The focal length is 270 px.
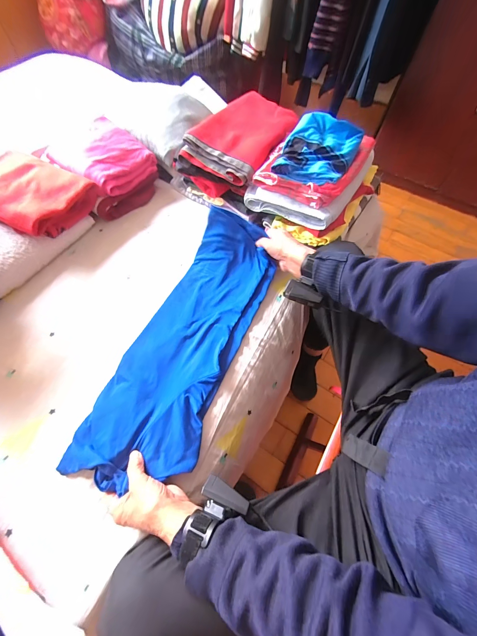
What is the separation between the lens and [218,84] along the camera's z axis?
1879 mm

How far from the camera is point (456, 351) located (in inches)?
12.57

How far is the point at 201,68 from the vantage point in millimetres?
1707

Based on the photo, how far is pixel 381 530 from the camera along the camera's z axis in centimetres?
32.6

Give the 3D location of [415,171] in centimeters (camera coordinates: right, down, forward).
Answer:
(87.7, -72.8, 132.4)

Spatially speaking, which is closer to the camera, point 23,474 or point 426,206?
point 23,474

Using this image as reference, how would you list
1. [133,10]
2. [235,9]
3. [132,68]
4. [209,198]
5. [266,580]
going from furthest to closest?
[132,68] → [133,10] → [235,9] → [209,198] → [266,580]

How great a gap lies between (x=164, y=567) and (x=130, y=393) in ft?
0.818

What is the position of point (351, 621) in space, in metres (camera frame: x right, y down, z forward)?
(0.099, 0.265, 0.233)

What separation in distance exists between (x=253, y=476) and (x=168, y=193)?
860 mm

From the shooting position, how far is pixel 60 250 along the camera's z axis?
0.625 metres

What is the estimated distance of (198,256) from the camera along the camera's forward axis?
624 millimetres

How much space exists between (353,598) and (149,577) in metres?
0.227

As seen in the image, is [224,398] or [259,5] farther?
[259,5]

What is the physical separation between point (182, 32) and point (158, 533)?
225.9cm

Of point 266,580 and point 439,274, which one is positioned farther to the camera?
point 439,274

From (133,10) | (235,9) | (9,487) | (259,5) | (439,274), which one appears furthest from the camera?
(133,10)

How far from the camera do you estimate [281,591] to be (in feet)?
0.861

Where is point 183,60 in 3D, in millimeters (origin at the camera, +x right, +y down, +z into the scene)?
(-339, -1590, 1647)

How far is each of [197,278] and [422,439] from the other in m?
0.491

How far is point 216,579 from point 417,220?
158.8 centimetres

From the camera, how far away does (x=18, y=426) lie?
46.0 cm

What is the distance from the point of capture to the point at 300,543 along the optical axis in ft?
1.019
